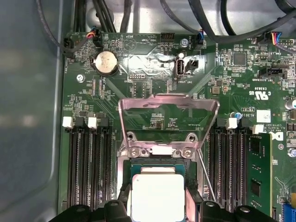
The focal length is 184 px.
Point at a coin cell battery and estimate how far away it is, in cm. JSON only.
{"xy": [105, 62], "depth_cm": 16.3}
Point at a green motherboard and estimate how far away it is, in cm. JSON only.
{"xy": [139, 78], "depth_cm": 16.9}
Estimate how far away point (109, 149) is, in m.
0.16
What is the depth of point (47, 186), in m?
0.15
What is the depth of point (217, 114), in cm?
16.7
